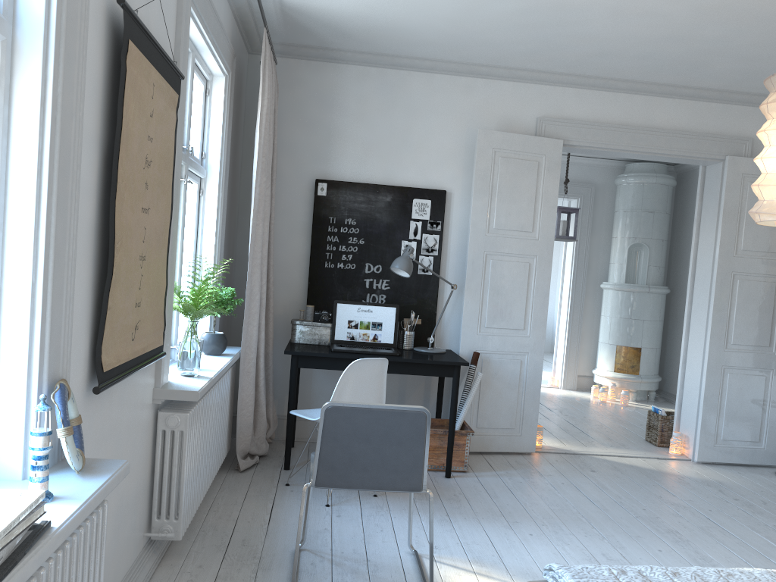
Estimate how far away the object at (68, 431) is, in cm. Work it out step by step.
Endpoints: (62, 378), (77, 473)
Real size ≈ 23.8 cm
Size in the image = √((77 − 62)² + (473 − 378)²) = 96 px
Focal length ≈ 670 px
Distance from the camera = focal length × real size ÷ size in the image = 670 × 23.8 ÷ 96 = 166.1 cm
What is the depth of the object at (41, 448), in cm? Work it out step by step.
Endpoints: (44, 393), (45, 502)
Real size ≈ 23.7 cm
Size in the image = √((45 − 44)² + (502 − 393)²) = 109 px
Distance from the camera = focal length × real size ÷ size in the image = 670 × 23.7 ÷ 109 = 145.7 cm
